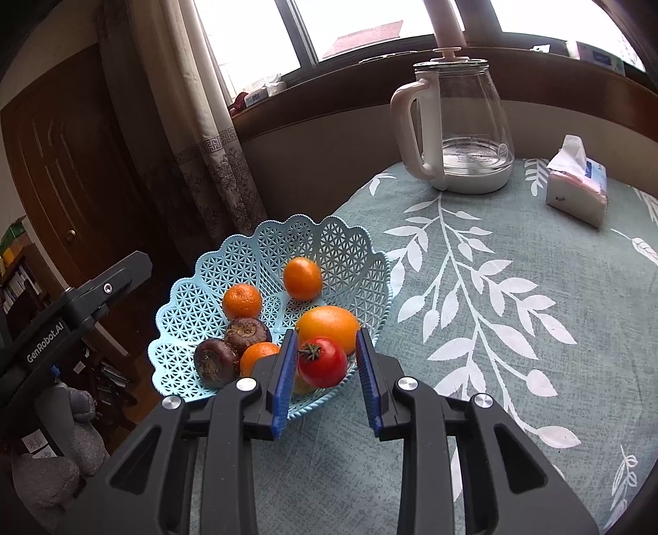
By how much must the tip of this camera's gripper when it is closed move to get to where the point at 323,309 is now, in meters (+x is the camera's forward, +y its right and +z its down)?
(0.031, -0.004, -0.012)

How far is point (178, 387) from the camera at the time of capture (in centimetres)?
15.6

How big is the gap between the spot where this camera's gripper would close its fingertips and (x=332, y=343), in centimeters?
0.6

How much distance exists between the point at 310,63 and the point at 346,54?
115mm

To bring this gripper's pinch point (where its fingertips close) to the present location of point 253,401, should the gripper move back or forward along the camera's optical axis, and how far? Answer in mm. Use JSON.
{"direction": "back", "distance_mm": 56}

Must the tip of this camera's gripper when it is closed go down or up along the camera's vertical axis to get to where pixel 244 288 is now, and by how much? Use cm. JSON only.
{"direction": "up", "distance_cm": 2.1}

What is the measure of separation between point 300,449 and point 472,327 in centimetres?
15.5

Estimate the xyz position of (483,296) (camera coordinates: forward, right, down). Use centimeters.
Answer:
(18.4, 13.2, 2.1)

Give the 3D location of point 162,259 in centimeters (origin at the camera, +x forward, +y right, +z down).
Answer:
(140.7, -107.9, -7.6)

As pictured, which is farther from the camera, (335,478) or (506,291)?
(506,291)

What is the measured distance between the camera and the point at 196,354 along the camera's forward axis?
0.17 meters

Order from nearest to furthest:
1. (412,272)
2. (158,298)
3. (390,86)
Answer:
(412,272) < (390,86) < (158,298)

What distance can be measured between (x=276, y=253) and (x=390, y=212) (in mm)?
149

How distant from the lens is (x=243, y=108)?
0.72m

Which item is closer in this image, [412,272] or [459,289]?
[459,289]

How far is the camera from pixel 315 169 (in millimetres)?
731

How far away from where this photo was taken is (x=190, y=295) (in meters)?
0.24

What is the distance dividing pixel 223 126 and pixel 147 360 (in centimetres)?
152.0

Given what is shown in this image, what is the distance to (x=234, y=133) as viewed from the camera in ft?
2.40

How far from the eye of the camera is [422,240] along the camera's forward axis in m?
0.25

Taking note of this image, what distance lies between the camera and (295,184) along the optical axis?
0.82 metres

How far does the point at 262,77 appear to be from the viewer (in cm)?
71.1

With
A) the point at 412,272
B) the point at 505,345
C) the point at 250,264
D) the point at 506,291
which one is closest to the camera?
the point at 505,345

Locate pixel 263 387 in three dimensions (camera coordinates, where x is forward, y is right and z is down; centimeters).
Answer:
(8.0, -2.2, 4.1)

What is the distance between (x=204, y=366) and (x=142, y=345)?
5.795ft

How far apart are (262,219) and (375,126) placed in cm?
54.3

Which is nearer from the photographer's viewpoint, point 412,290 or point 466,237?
point 412,290
